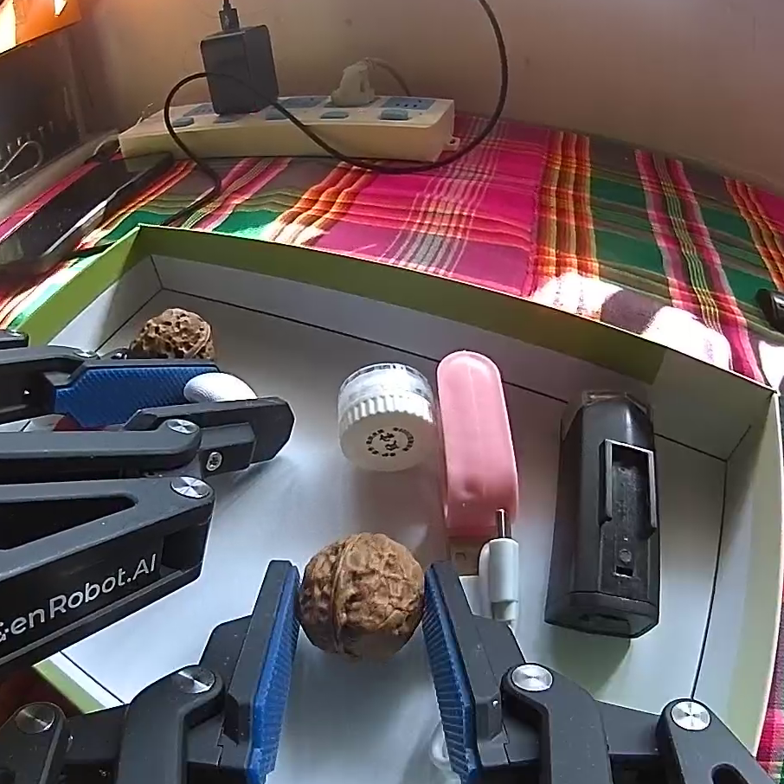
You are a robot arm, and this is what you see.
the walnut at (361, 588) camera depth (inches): 4.1
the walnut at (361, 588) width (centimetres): 2.6
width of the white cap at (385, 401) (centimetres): 2.5
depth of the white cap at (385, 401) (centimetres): 13.6
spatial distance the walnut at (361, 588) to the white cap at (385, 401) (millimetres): 51
